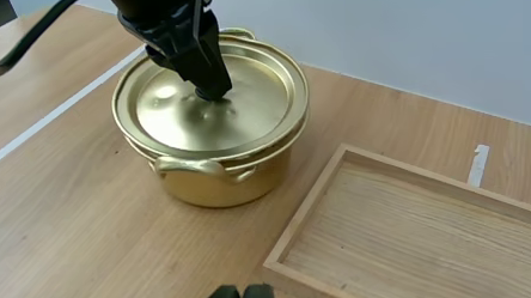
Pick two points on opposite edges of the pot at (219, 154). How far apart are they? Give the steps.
True size ≈ 16.1 cm
Edge pixels: (134, 150), (308, 93)
Apparent size = √((308 - 134)² + (150 - 93)²) = 183 px
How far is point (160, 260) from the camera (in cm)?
38.8
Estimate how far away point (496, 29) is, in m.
0.468
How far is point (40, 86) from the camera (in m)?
0.563
